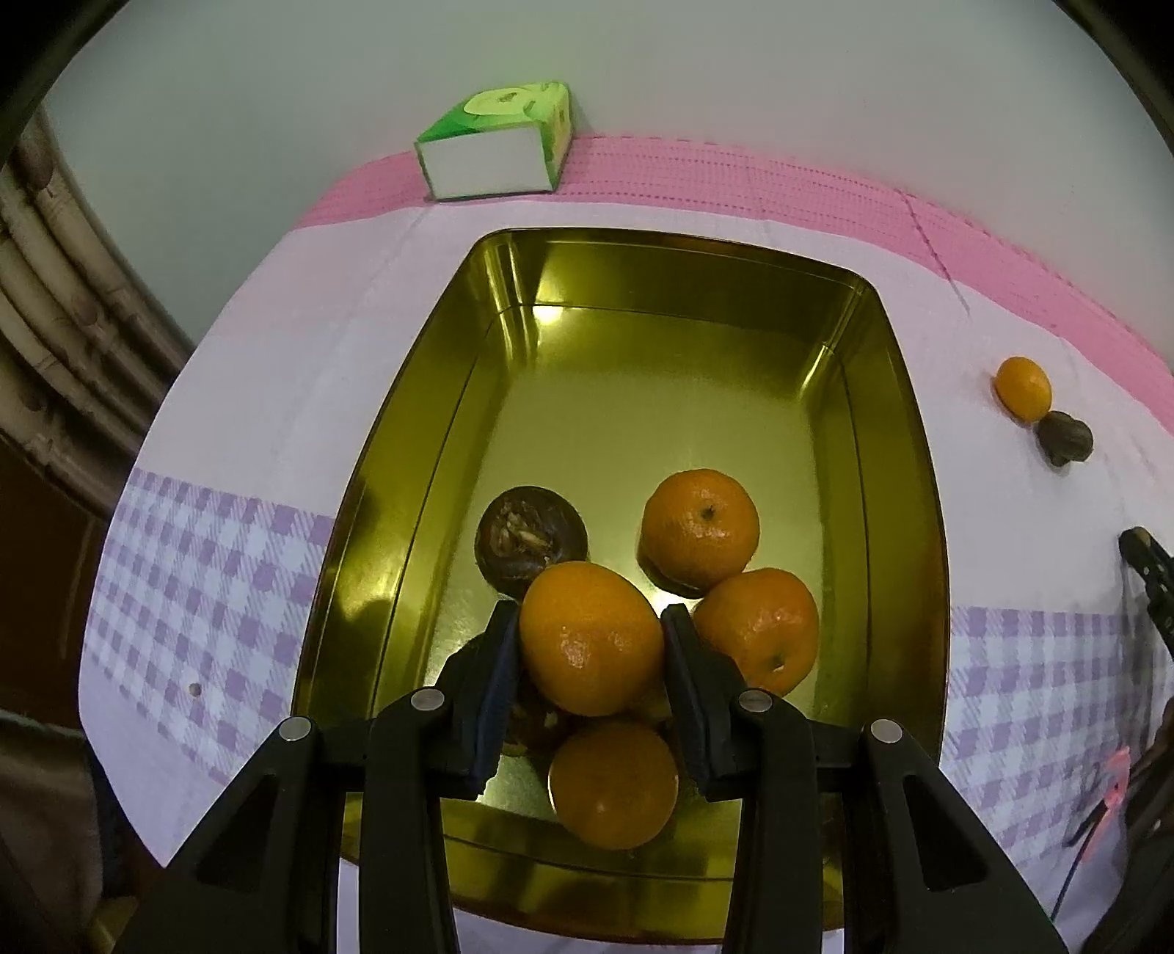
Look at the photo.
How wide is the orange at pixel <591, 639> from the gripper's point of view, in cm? The real width of the orange at pixel <591, 639> is roughly 3 cm.
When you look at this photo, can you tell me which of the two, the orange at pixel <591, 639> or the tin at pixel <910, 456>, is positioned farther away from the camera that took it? In this photo, of the orange at pixel <591, 639> and the tin at pixel <910, 456>, the more distant one is the tin.
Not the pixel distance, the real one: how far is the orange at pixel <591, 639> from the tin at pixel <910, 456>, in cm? The 3D distance between the orange at pixel <591, 639> and the tin at pixel <910, 456> comes to 12 cm.
